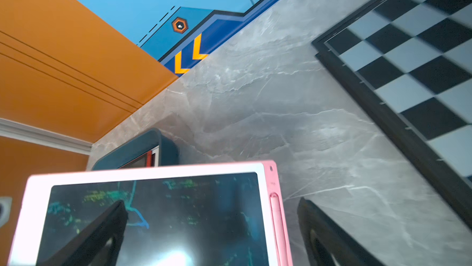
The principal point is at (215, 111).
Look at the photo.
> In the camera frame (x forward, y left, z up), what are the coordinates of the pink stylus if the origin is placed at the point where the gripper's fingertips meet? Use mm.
(98, -66, -39)
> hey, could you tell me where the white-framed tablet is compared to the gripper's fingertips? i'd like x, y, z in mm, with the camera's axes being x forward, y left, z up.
(94, 14, -52)
